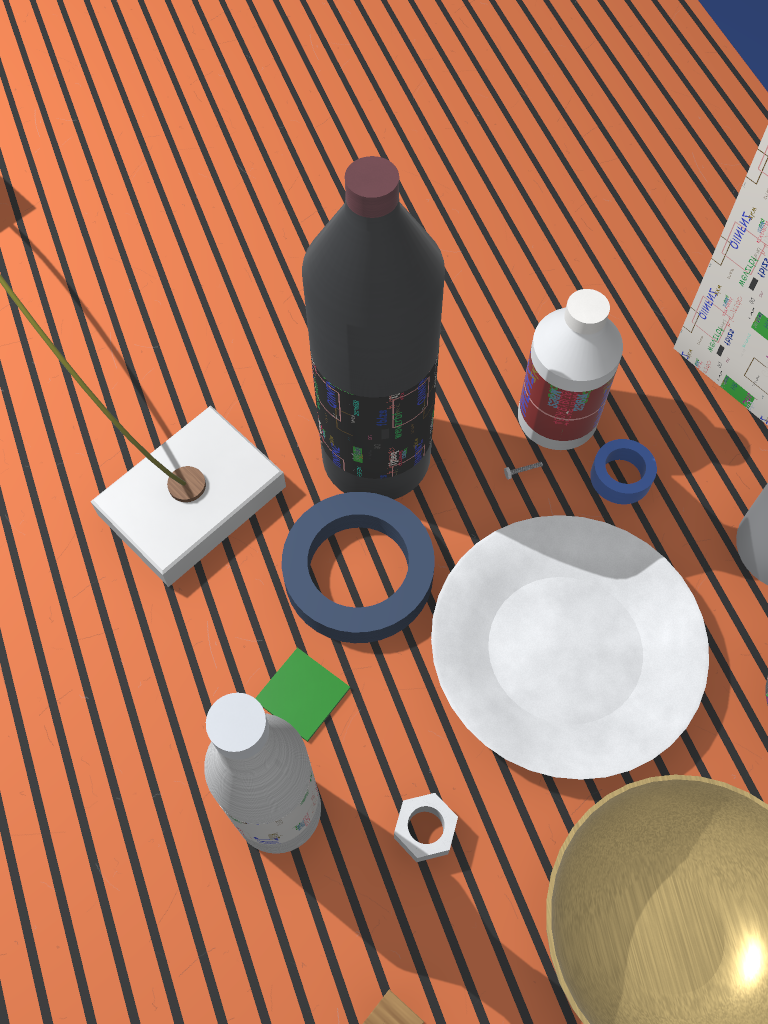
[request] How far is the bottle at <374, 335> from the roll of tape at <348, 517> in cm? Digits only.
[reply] 20.7
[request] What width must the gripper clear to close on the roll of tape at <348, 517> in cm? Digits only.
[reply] 11.3
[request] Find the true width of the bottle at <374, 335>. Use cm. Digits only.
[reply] 8.4
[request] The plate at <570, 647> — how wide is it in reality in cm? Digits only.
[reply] 19.9
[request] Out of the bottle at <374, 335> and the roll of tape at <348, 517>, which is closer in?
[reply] bottle
